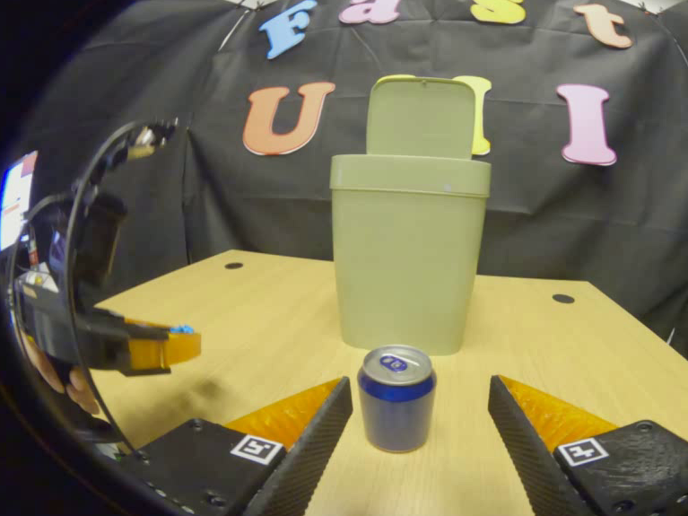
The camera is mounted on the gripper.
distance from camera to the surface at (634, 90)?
About 35.0 centimetres.
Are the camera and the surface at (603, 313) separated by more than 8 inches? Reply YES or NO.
YES.
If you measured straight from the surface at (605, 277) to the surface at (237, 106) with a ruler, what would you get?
About 138.8 centimetres.
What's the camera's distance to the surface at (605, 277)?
About 56.3 centimetres.
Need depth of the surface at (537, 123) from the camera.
About 57.3 centimetres.
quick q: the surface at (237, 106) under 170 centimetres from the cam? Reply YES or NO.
YES.
